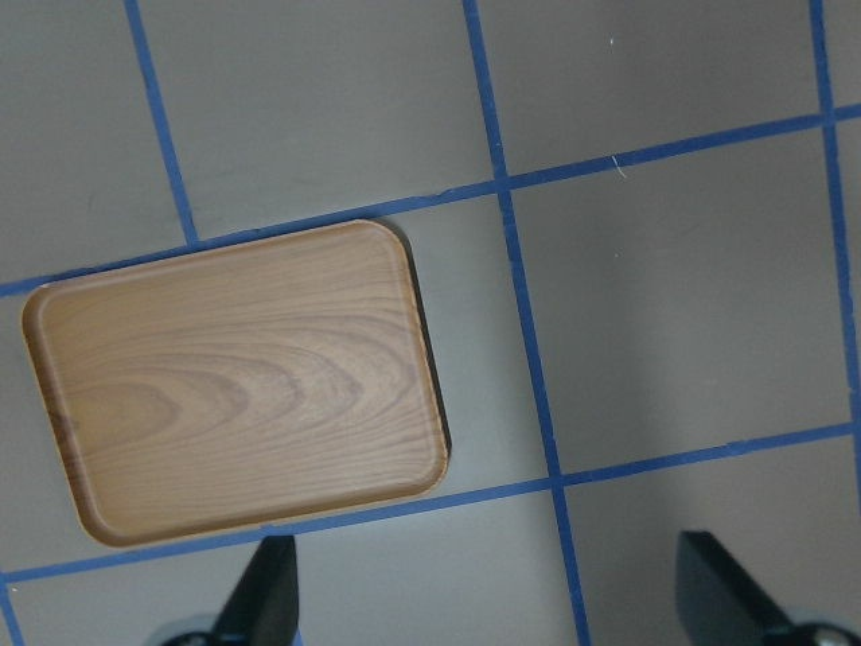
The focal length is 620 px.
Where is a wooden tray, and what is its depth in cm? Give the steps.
Position in the image: (244, 384)
Endpoints: (53, 425), (426, 349)
Span in the image = √((426 - 53)² + (425 - 349)²) = 381 px
Real span ≈ 31.0 cm
Distance = focal length × real span / span in the image = 620 × 31.0 / 381 = 50.4 cm
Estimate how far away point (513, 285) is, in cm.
48.2
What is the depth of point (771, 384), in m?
0.49
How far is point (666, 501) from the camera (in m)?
0.51
